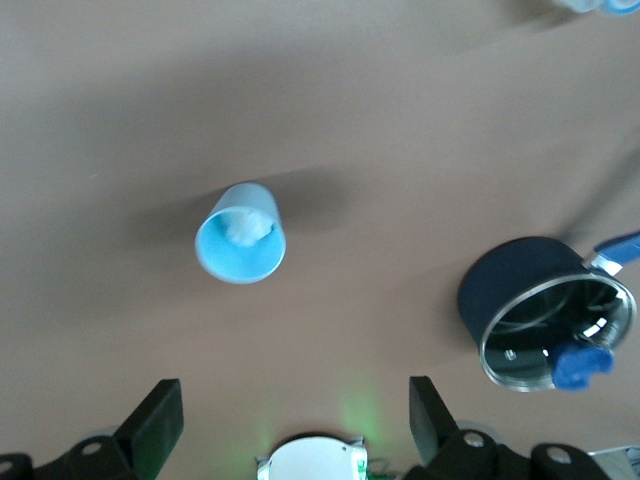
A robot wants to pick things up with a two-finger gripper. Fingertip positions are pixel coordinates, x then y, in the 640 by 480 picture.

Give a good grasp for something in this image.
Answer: [[204, 201], [290, 220]]

